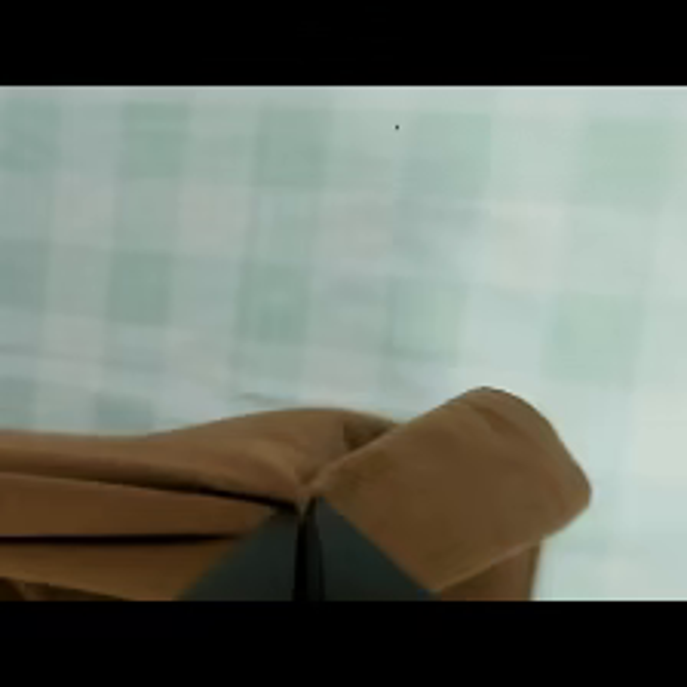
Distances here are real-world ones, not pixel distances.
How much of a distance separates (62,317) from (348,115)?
0.639 feet

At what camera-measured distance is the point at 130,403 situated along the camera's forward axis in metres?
0.40

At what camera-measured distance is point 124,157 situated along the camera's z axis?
0.39 metres

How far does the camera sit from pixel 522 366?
34.5 cm

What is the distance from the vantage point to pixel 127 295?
395 millimetres

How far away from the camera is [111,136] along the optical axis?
1.296 feet

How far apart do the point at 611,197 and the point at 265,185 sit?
0.563 feet

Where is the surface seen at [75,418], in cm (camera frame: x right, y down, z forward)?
(-12.8, 2.1, 40.4)

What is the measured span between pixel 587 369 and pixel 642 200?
0.269 feet

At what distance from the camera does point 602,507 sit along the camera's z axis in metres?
0.34

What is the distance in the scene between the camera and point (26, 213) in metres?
0.41

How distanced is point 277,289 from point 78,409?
135mm

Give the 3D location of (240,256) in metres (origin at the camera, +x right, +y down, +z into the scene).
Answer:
(-0.031, -0.068, 0.379)

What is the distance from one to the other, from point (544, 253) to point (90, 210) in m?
0.25

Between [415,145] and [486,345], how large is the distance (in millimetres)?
106

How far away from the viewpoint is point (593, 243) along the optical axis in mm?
335

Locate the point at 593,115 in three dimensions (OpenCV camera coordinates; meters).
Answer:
(0.139, -0.126, 0.333)

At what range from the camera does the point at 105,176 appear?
0.40 metres
